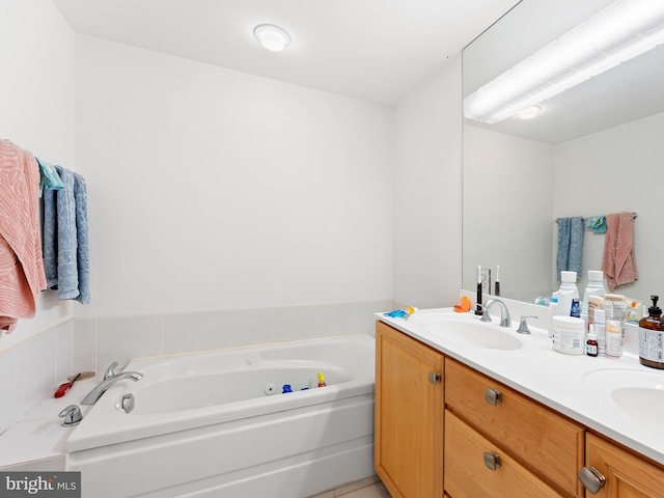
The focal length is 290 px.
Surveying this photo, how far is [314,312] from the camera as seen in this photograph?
2129mm

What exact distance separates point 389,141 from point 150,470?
245 cm

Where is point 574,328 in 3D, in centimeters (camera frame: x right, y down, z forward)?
(76, 25, 89)

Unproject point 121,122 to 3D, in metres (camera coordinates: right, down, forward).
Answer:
(-1.24, -0.74, 1.68)

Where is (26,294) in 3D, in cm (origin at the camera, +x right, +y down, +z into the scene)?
(-101, 15, 95)

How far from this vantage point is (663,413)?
0.69m

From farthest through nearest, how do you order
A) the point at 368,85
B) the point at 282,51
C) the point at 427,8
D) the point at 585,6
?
the point at 368,85
the point at 282,51
the point at 427,8
the point at 585,6

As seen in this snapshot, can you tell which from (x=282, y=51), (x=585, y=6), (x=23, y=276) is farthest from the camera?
(x=282, y=51)

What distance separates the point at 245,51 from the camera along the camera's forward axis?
171 cm

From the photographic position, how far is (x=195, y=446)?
1194 mm

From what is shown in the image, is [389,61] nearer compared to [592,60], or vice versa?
[592,60]

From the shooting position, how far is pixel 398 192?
7.44ft

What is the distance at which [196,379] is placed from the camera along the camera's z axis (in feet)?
5.72

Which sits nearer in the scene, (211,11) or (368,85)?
(211,11)

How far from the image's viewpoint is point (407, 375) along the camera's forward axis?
117cm

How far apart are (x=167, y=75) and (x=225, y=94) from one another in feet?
1.12

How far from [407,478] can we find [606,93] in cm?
166

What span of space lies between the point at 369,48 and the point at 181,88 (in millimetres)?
1186

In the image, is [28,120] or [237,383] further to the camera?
[237,383]

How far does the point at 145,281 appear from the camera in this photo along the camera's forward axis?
1.74 metres

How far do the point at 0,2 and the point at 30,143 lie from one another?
1.65 feet

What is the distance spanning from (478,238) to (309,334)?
4.33 feet

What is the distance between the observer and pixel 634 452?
0.51 m
